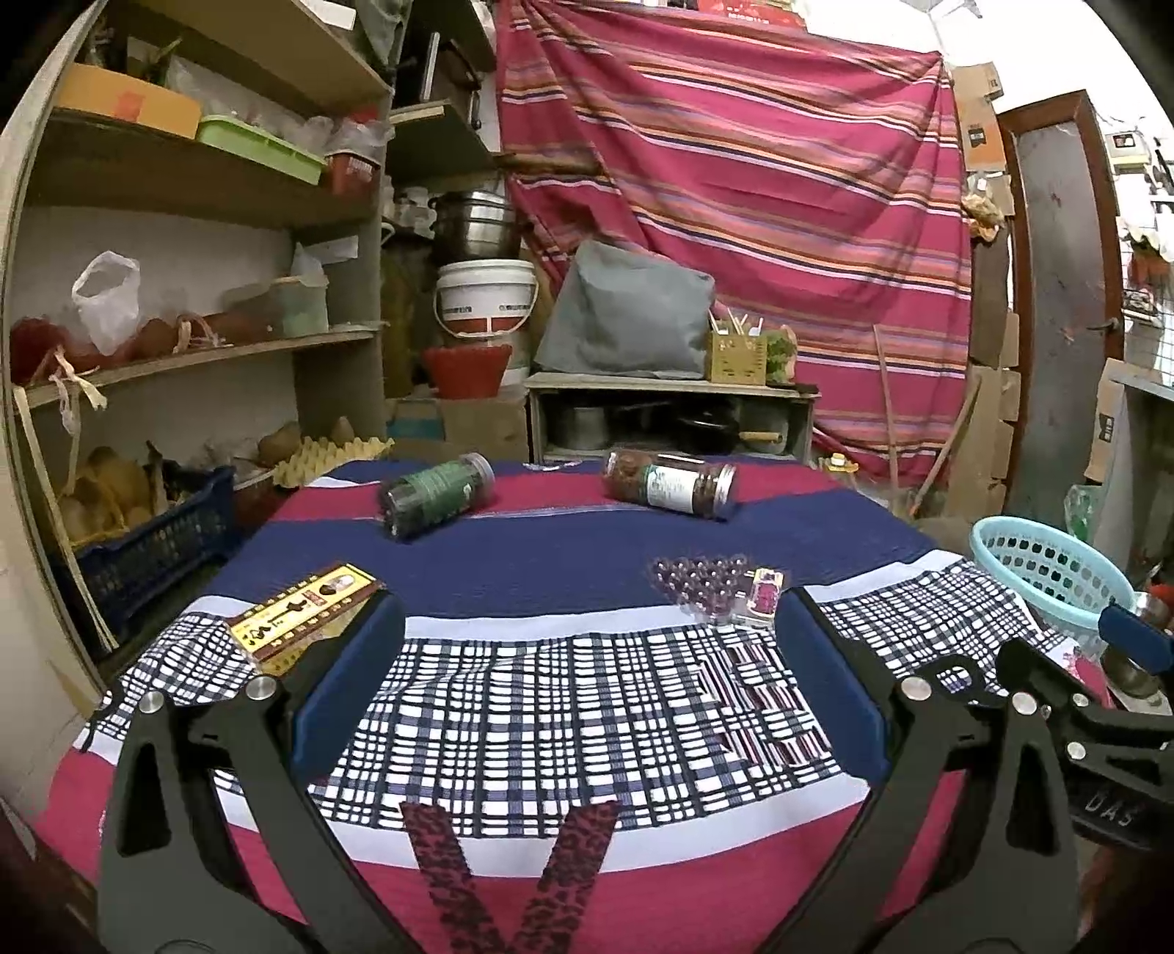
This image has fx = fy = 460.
Q1. For an arm entering from the left edge of the camera's view, which of the green-label jar seen at x=435, y=496 or the brown jar seen at x=672, y=483 is first in line?
A1. the green-label jar

Q2. Hit the yellow box seen at x=305, y=615 sideways toward the farthest side edge of the frame. Which way is that, right or left?
A2. right

Q3. A person stands across from the camera looking straight at it. To that person, is the brown jar seen at x=672, y=483 on the left or right side of the green-label jar seen at x=435, y=496?
A3. left

